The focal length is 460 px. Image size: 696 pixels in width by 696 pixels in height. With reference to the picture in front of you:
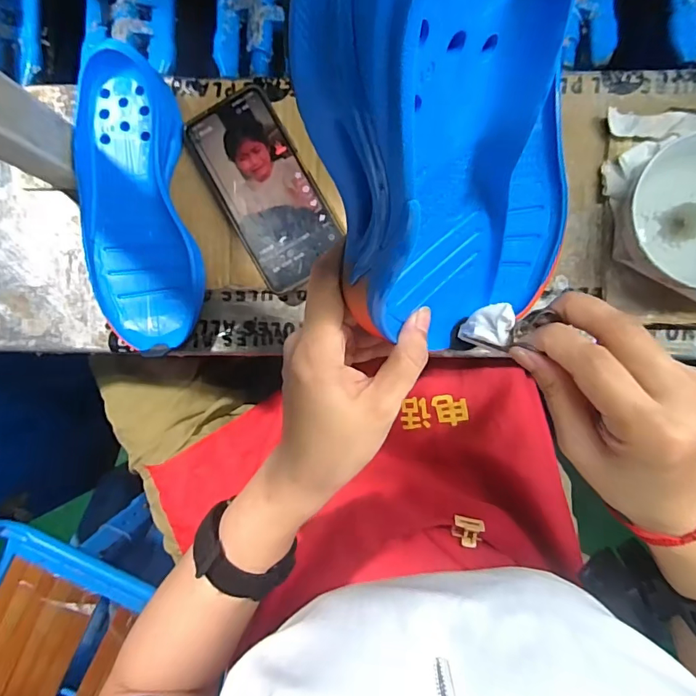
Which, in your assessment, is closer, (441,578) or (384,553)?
(441,578)

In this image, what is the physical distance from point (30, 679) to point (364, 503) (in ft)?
1.953

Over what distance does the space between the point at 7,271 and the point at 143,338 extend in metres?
0.152

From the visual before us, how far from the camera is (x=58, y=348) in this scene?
0.417 m

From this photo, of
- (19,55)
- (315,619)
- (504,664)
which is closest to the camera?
(504,664)

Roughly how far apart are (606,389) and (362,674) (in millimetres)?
175

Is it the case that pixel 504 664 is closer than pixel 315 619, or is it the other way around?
pixel 504 664

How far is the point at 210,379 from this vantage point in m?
0.532

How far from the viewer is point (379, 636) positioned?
23.0 cm

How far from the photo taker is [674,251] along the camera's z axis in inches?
13.82

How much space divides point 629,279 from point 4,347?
21.48 inches

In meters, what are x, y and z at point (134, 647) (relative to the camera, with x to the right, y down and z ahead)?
(-0.137, 0.192, 0.295)

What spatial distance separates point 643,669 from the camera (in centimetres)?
21.3

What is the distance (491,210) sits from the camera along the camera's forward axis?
0.226m

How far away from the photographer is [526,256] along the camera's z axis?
0.346 meters

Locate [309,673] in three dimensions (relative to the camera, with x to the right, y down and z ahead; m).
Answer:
(-0.018, 0.154, 0.218)

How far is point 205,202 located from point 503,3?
12.50 inches

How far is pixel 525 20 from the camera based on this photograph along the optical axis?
5.18 inches

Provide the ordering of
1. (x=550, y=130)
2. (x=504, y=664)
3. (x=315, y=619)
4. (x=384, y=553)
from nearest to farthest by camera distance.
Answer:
(x=504, y=664)
(x=315, y=619)
(x=550, y=130)
(x=384, y=553)

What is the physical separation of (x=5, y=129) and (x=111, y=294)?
0.433 feet

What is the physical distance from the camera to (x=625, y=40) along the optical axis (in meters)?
0.632

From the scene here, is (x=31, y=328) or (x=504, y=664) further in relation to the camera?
(x=31, y=328)

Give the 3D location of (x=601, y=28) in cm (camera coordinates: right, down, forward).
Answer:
(23.2, -29.3, 42.2)
